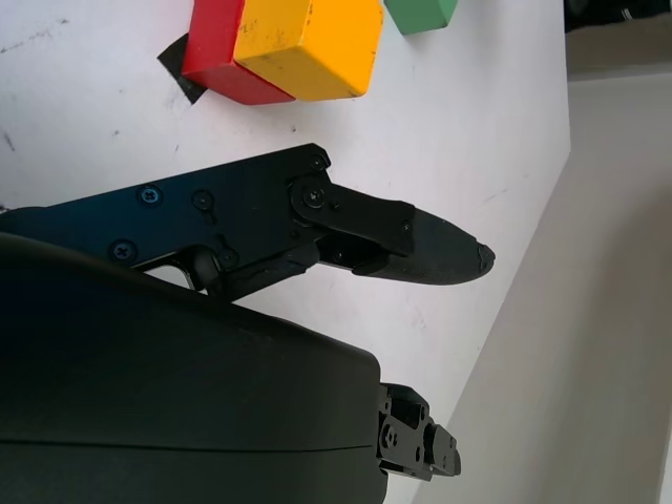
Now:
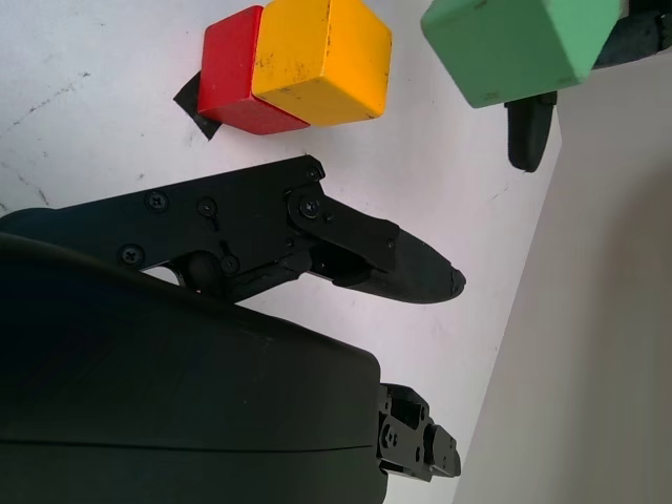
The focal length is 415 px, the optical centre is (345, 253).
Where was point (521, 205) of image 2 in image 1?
[520, 208]
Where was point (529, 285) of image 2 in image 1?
[522, 289]
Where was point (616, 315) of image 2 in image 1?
[605, 328]
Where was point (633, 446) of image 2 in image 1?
[604, 458]
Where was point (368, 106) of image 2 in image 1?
[350, 83]
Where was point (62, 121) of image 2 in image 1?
[35, 66]
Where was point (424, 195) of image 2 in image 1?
[417, 186]
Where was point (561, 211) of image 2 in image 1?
[562, 219]
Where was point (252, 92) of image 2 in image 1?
[234, 58]
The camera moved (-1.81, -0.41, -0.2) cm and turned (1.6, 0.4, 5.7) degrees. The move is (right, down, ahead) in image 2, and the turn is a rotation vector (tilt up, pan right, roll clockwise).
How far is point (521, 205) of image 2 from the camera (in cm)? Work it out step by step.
In image 1: (520, 208)
Lens distortion: small
With the camera's turn undone = (520, 208) rotated by (-1.6, -0.4, -5.7) degrees = (511, 203)
Parallax in x = 511 - 521 = -10 px
Pixels from centre = 511 - 345 = 166 px
Depth = (focal length * move right - pixels from centre * move ahead) / parallax = (415 * (-1.81) - 166 * (-0.2)) / (-10) = (-751.15 - (-33.2)) / (-10) = -717.95 / (-10) = 71.8 cm
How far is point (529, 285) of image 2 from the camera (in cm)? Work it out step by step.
In image 1: (522, 289)
Lens distortion: small
With the camera's turn undone = (522, 289) rotated by (-1.6, -0.4, -5.7) degrees = (522, 283)
Parallax in x = 522 - 529 = -7 px, too small to triangulate
Depth ~ 99.4 cm
